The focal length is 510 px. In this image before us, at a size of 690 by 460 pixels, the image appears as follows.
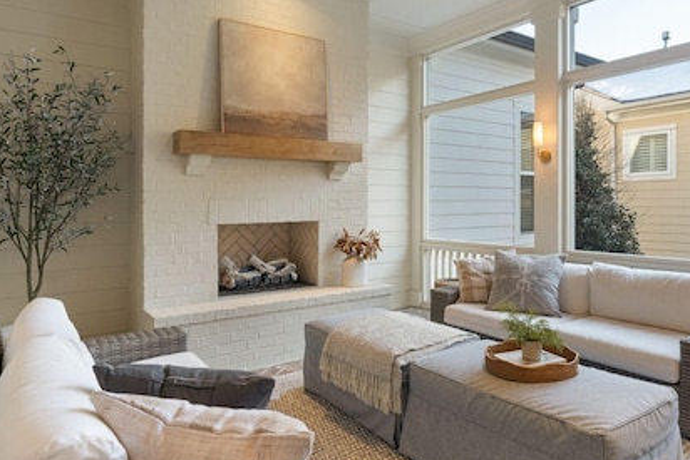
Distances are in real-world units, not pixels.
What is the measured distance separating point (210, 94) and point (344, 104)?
1.28 meters

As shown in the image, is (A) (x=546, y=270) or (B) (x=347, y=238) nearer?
(A) (x=546, y=270)

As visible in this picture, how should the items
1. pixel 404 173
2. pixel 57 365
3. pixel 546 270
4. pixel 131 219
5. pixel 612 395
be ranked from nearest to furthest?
pixel 57 365, pixel 612 395, pixel 546 270, pixel 131 219, pixel 404 173

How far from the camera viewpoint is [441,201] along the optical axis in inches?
240

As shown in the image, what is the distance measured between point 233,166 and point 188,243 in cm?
75

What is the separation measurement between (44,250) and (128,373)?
2564mm

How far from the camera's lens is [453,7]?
5085 mm

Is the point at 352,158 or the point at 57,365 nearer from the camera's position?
the point at 57,365

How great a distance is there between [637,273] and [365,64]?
318cm

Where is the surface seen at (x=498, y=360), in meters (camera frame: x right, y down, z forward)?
(0.73, 0.61, 2.40)

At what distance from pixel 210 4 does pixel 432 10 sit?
7.45 feet

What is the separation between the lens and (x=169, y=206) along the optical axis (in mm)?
4308

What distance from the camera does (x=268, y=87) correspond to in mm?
4560

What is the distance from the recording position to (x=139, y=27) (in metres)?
4.21

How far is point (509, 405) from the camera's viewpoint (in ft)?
7.13

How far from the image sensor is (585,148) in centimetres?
442

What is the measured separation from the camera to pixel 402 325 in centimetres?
319

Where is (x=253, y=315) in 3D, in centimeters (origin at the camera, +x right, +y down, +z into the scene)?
(-72, 69, 435)

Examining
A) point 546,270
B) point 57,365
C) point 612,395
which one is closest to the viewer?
point 57,365

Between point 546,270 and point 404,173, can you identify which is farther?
point 404,173

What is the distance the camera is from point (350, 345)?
9.99 ft

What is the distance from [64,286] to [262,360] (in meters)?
1.70

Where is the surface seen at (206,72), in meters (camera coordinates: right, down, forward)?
(-1.15, -1.34, 4.39)
